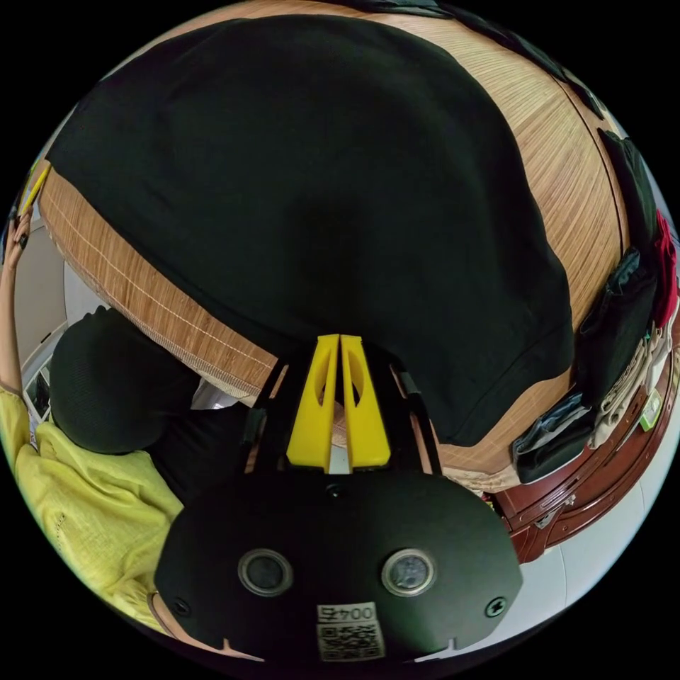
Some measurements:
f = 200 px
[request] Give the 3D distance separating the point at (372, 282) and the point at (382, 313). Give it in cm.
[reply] I get 3.4 cm.
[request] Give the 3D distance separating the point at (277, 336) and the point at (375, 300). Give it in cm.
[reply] I get 10.8 cm.
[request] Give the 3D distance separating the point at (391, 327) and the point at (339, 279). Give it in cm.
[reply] I get 7.5 cm.
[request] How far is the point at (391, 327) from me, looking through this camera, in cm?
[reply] The depth is 20.7 cm.
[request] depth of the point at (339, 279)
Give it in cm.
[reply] Close to 17.7 cm.
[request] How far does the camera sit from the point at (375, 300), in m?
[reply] 0.191 m from the camera.
